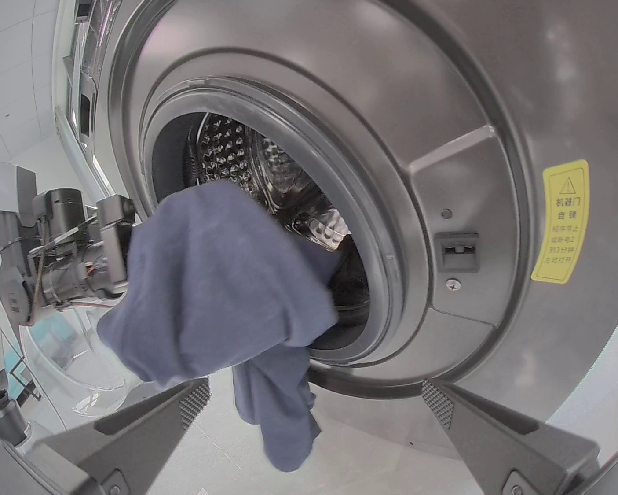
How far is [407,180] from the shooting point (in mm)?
98

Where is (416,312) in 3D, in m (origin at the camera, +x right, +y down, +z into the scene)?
(0.070, 0.042, 0.137)

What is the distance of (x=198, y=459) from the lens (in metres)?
0.440

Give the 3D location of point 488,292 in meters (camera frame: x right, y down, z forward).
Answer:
(0.092, 0.022, 0.097)

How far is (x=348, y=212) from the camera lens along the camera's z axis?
12.1cm

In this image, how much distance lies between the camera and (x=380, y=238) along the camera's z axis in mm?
119

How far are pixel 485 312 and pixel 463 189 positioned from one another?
0.071m

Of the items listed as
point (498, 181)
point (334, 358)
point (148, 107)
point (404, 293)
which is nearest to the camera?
point (498, 181)

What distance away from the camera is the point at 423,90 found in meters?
0.070

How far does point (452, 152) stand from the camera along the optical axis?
0.255 ft

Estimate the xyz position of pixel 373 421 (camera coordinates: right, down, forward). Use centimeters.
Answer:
(10.8, 28.9, 31.1)

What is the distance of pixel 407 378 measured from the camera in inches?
7.45

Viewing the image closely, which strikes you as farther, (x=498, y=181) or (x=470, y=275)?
(x=470, y=275)

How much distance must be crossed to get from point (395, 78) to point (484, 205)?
0.062 meters

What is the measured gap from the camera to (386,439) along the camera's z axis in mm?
358

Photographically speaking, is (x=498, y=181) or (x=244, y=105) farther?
(x=244, y=105)

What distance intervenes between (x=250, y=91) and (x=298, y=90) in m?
0.028

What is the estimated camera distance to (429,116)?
0.075 m

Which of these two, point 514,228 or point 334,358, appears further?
point 334,358

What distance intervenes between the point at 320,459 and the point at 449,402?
0.497 m

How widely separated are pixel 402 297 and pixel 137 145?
30.6 cm

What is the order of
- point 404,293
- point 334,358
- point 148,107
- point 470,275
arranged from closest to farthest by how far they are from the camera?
1. point 470,275
2. point 404,293
3. point 148,107
4. point 334,358

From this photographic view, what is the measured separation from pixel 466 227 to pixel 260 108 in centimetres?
11.6
